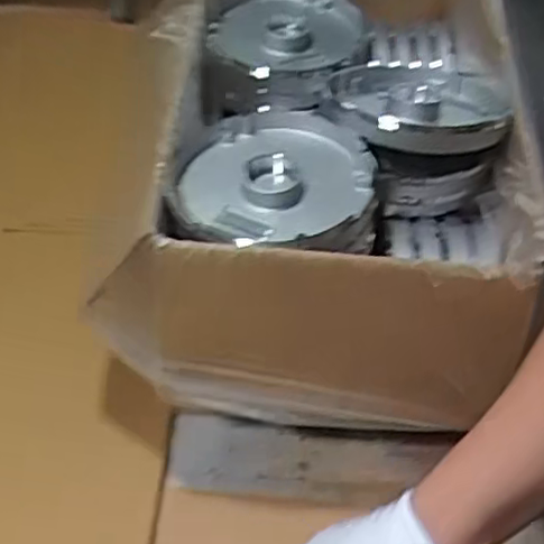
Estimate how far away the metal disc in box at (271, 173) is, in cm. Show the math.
Opposite edges: (167, 192), (377, 206)
True size ≈ 14.8 cm
Apparent size = √((377 - 167)² + (206 - 192)²) = 210 px
Focal length ≈ 740 px
Distance = focal length · true size / apparent size = 740 · 14.8 / 210 = 52.2 cm
